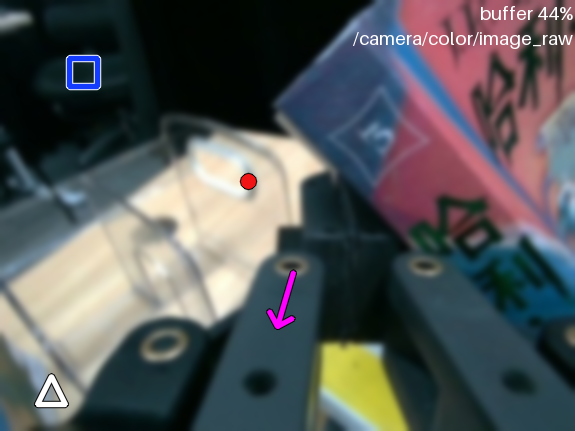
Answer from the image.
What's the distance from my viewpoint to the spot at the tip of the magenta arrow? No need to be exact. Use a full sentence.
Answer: From the lens, the spot at the tip of the magenta arrow is about 0.06 m away.
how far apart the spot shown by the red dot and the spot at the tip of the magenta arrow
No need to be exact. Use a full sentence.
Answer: Taking depth into account, the spot shown by the red dot and the spot at the tip of the magenta arrow are 0.24 m apart.
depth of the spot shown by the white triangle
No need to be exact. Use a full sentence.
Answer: The spot shown by the white triangle lies at roughly 0.30 m from the camera.
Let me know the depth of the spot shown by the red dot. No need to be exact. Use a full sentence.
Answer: The camera's distance to the spot shown by the red dot comes out to 0.29 m.
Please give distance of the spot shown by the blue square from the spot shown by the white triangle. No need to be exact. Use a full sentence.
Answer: The estimated distance from the spot shown by the white triangle to the spot shown by the blue square is 1.78 m.
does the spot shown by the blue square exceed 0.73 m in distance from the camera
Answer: yes
